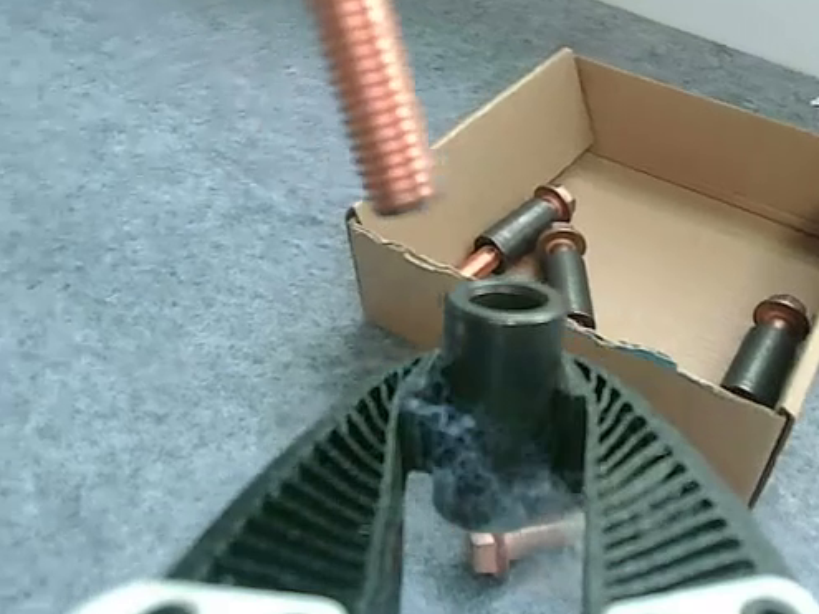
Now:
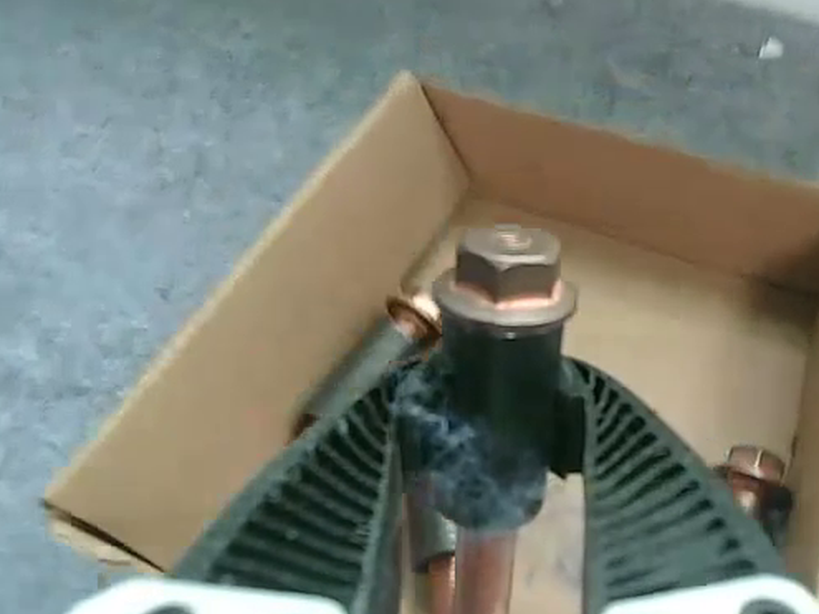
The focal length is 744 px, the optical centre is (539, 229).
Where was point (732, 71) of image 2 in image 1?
[790, 111]
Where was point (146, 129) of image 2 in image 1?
hidden
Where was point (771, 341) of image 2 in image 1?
[803, 264]
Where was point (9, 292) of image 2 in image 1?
[263, 163]
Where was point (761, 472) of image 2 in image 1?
[792, 305]
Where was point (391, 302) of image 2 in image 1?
[539, 189]
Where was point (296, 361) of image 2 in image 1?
[476, 207]
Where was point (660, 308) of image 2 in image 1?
[723, 235]
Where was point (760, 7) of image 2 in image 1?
[816, 76]
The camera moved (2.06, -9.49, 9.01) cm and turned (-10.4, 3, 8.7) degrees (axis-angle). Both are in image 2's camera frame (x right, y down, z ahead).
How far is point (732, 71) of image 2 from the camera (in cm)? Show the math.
In image 1: (790, 111)
Lens distortion: small
With the camera's turn undone = (790, 111) rotated by (10.4, -3, -8.7) degrees = (727, -65)
Disparity in y = -65 - 71 = -136 px
Pixels from centre = -65 - 229 = -294 px
Depth = (focal length * move down - pixels from centre * move ahead) / disparity = (744 * (-9.49) - (-294) * 9.01) / (-136) = (-7060.56 - (-2648.94)) / (-136) = -4411.62 / (-136) = 32.4 cm
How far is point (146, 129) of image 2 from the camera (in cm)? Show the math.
In image 1: hidden, so can't triangulate
Depth ~ 30.8 cm
